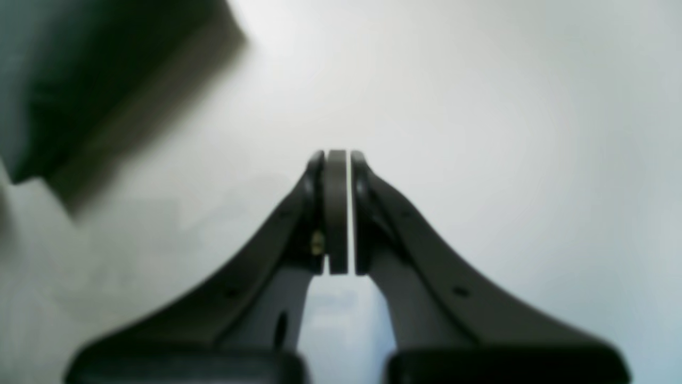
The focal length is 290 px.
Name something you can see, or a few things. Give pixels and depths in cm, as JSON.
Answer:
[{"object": "T-shirt", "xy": [64, 64], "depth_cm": 14.4}]

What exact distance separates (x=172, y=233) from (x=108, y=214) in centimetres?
4.3

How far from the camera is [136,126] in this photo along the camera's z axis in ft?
0.584

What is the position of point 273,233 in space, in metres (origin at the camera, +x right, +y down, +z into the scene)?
(-0.018, 0.011, 0.076)

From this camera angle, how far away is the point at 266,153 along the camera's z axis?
0.576ft

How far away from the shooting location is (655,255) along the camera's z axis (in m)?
0.179

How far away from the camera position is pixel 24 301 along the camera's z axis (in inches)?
7.40

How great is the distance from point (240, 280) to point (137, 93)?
174mm

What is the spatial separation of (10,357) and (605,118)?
0.409m

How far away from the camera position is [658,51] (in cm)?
16.4

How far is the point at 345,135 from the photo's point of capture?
0.173 metres

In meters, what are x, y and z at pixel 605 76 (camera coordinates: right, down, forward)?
(0.153, -0.067, 0.168)

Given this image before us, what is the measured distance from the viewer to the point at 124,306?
0.182 m

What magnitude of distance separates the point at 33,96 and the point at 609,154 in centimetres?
31.7

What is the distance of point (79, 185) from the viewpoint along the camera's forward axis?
18.1cm
